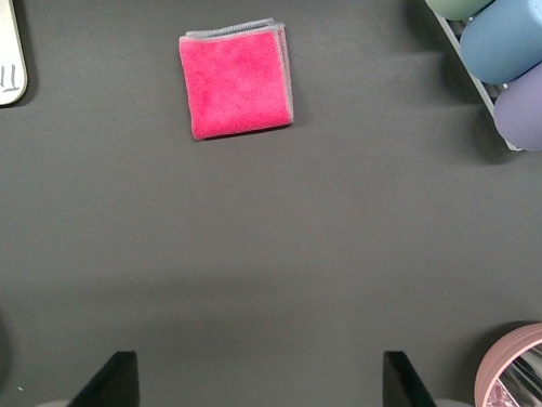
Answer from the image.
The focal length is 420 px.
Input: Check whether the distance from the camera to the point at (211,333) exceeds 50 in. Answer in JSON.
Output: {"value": false}
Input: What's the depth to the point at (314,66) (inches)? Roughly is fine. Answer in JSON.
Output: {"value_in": 20}
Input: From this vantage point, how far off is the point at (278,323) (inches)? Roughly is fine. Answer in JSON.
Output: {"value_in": 21}
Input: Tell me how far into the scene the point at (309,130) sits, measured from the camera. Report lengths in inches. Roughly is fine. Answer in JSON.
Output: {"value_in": 20}
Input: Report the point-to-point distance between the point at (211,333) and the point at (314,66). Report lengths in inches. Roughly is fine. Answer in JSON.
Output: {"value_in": 14}
